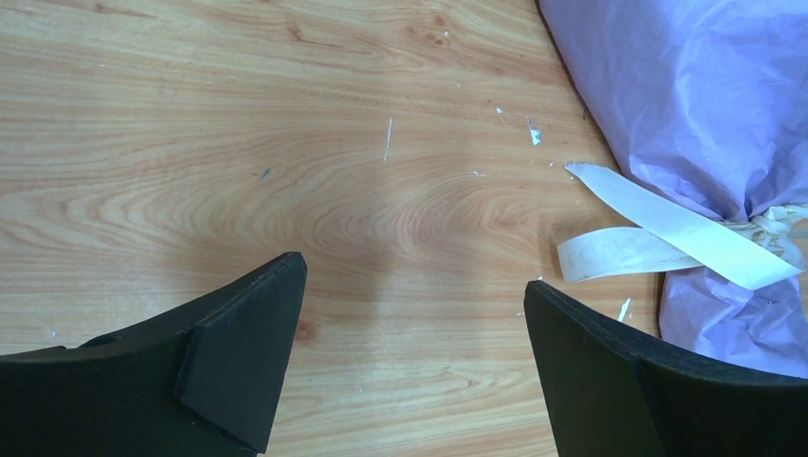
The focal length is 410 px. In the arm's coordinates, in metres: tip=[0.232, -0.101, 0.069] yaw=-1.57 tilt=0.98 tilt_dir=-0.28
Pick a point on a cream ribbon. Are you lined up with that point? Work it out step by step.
Cream ribbon: pixel (747, 251)
Where the gripper would land if it went straight down: (364, 274)
Offset right in the picture ≈ 0.208 m
Offset up in the picture ≈ 0.014 m
Picture right, in the arm's axes = (cos(yaw), sin(yaw)) = (cos(-1.57), sin(-1.57)) = (0.001, -1.000)
Picture up, in the arm's axes = (-sin(yaw), cos(yaw)) = (1.000, 0.001)
Move = offset right * picture right + offset up * picture up = 0.208 * (0.001, -1.000) + 0.014 * (1.000, 0.001) = (0.014, -0.208) m
New position = tip + move = (0.232, -0.101) + (0.014, -0.208) = (0.246, -0.309) m
Distance to move = sqrt(0.014^2 + (-0.208)^2) = 0.208 m
Lined up (within 0.02 m)? 0.208 >= 0.02, so no
